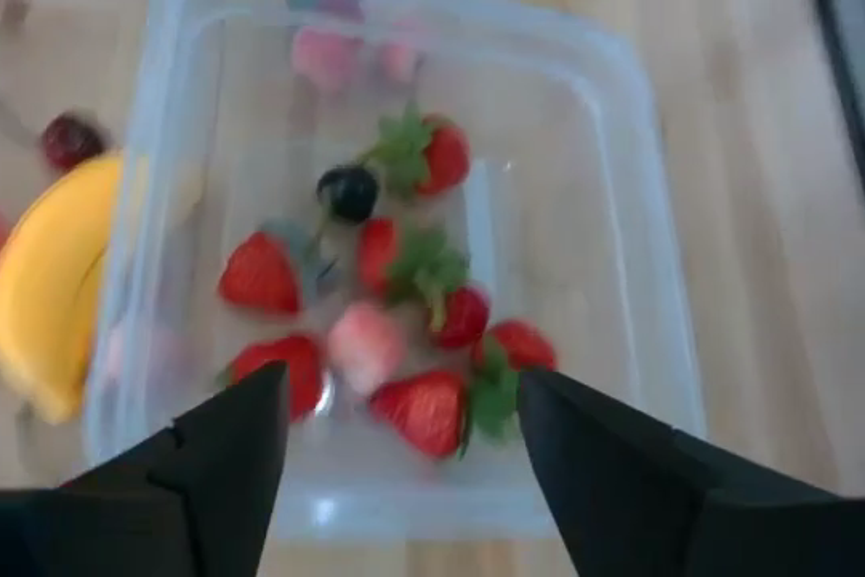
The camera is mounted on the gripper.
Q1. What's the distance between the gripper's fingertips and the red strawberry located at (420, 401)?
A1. roughly 7.0 cm

